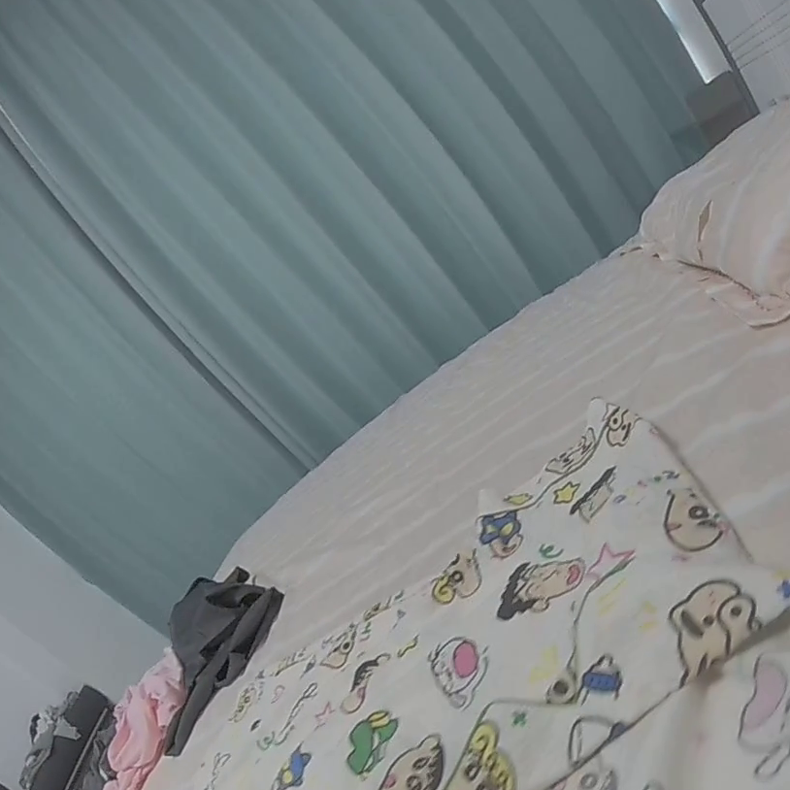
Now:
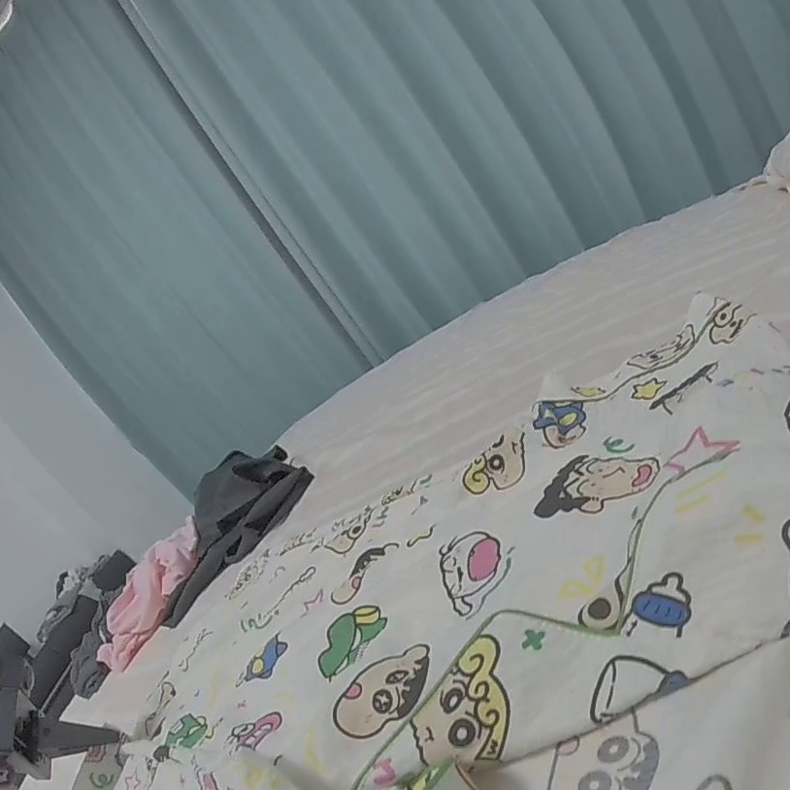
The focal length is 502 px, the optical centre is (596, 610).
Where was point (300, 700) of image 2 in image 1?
out of view
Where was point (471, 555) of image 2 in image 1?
[455, 658]
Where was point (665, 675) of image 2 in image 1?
[612, 726]
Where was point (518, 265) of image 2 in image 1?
[427, 352]
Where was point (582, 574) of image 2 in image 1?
[543, 661]
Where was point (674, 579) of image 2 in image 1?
[606, 660]
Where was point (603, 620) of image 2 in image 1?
[564, 695]
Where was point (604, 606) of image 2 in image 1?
[563, 685]
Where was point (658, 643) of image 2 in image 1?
[604, 705]
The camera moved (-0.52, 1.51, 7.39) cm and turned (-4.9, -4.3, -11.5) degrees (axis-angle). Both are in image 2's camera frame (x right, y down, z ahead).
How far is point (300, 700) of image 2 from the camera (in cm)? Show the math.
Same point in image 1: out of view, so can't triangulate
Depth ≈ 25.2 cm
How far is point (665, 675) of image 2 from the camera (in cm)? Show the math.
Same point in image 1: (612, 726)
Lens distortion: small
With the camera's turn undone = (612, 726) rotated by (4.9, 4.3, 11.5) degrees = (630, 687)
Disparity in x = 630 - 665 = -35 px
Pixels from centre = 630 - 596 = 34 px
Depth = (focal length × move right - pixels from centre × move ahead) / disparity = (502 × (-0.52) - 34 × 7.39) / (-35) = (-261.04 - 251.26) / (-35) = -512.3 / (-35) = 14.6 cm
